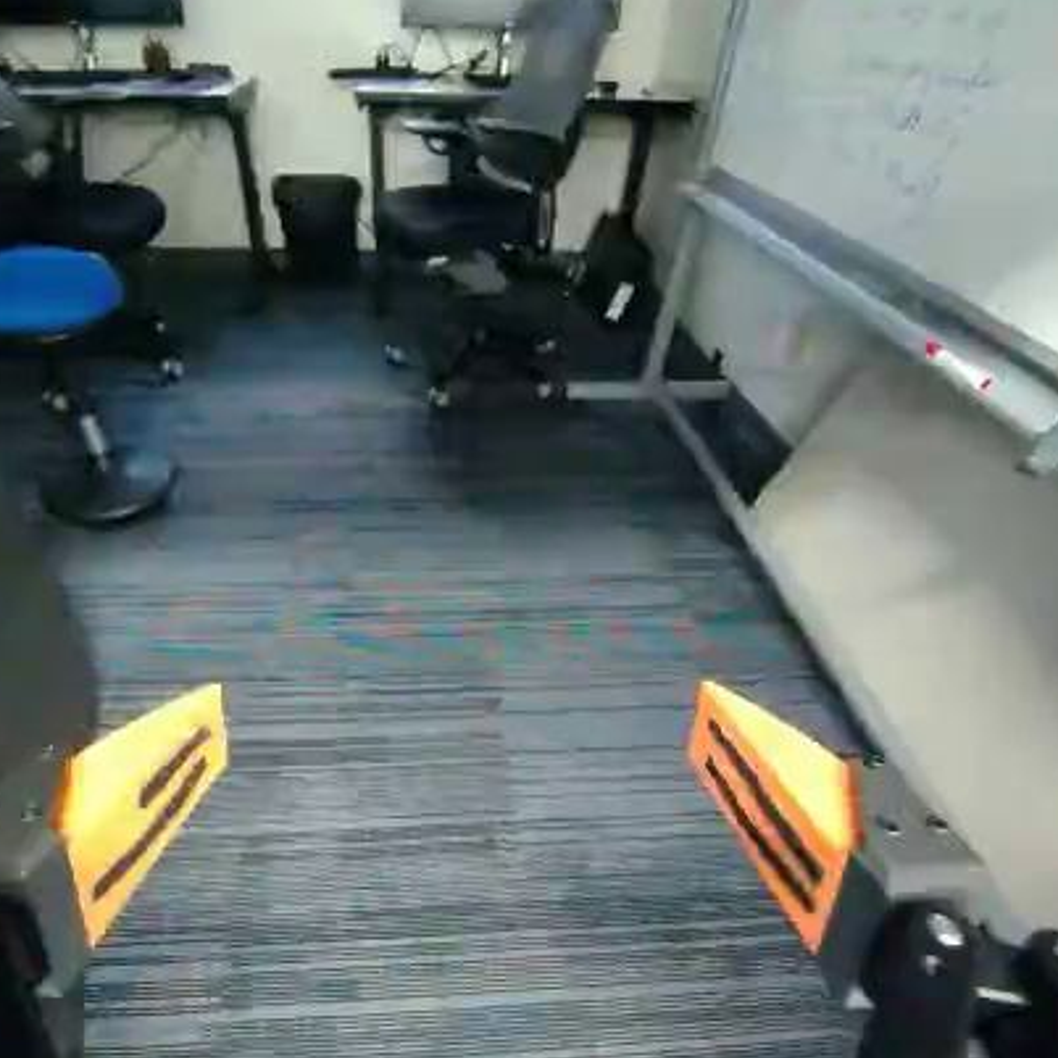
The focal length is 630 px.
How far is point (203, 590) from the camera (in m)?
1.42
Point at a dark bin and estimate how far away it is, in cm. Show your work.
Position in the image: (319, 203)
Endpoints: (285, 228), (356, 228)
Size in pixels = 356 - 285 = 71 px
Real size ≈ 30.5 cm
Depth = focal length * real size / size in pixels = 630 * 30.5 / 71 = 270.6 cm
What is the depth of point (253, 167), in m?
2.71
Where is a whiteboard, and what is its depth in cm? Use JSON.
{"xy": [1009, 93], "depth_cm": 78.2}
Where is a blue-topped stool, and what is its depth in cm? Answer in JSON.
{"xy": [32, 298], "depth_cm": 124.5}
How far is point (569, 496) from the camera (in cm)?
171.5
